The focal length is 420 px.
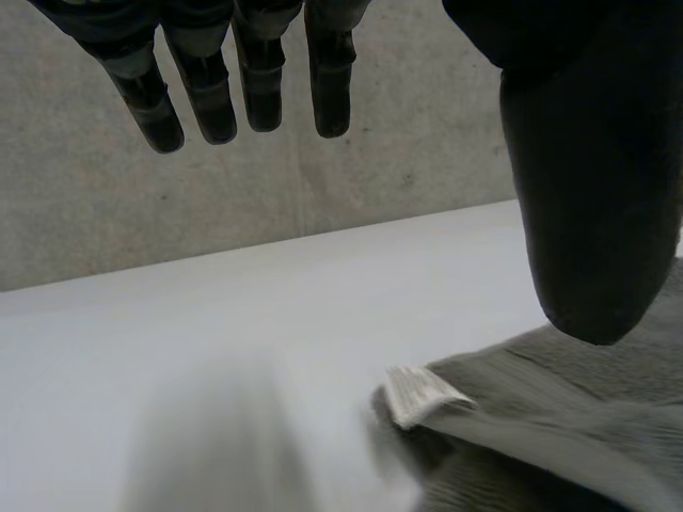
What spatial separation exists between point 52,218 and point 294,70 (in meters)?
0.424

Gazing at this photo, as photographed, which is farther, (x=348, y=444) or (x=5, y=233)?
(x=5, y=233)

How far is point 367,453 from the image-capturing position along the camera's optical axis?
235 millimetres

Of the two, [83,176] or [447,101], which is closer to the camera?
[83,176]

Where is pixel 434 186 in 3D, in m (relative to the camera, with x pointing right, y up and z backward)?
(0.177, 0.141, -0.803)

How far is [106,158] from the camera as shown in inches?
23.92

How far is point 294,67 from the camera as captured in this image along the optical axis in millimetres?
662

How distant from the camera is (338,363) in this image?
33.1 centimetres

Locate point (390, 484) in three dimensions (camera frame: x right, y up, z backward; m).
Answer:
(0.024, -0.115, -0.211)

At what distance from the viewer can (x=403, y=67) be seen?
721 millimetres

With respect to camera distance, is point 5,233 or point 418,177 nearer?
point 5,233

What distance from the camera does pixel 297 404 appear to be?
287mm

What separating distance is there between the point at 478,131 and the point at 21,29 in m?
0.728

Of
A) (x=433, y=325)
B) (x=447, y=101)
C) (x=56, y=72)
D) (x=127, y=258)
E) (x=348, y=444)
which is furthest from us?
(x=447, y=101)

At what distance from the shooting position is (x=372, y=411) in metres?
0.270

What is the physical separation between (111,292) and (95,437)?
0.306 meters

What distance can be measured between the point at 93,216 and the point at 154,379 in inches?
15.34

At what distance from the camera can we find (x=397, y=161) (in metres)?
0.764

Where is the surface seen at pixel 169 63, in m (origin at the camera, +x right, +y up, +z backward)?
(-0.252, 0.285, -0.603)

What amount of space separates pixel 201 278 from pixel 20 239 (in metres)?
0.278

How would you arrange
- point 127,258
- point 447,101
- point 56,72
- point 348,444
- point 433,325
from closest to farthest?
point 348,444 → point 433,325 → point 56,72 → point 127,258 → point 447,101

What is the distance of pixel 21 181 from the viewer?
1.906 ft

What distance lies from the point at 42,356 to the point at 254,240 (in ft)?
1.197
